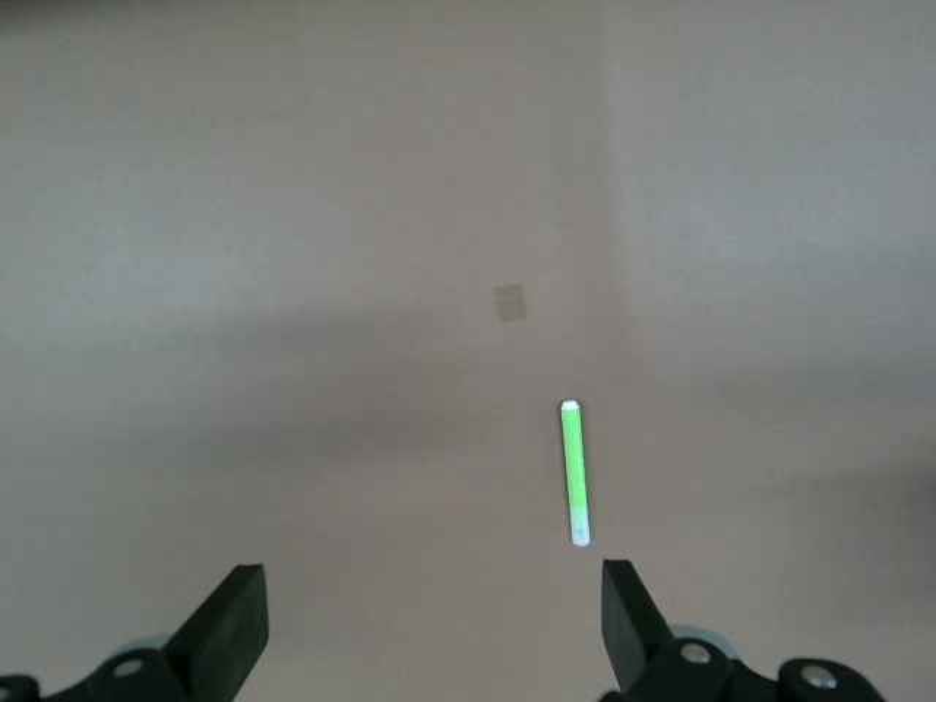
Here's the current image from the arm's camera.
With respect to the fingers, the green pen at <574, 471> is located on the right.
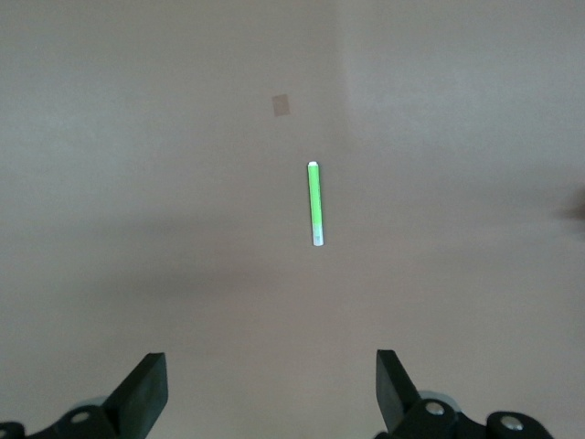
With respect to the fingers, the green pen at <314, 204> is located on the right.
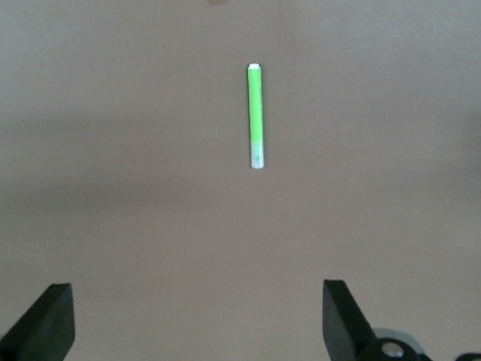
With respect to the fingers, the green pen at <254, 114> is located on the right.
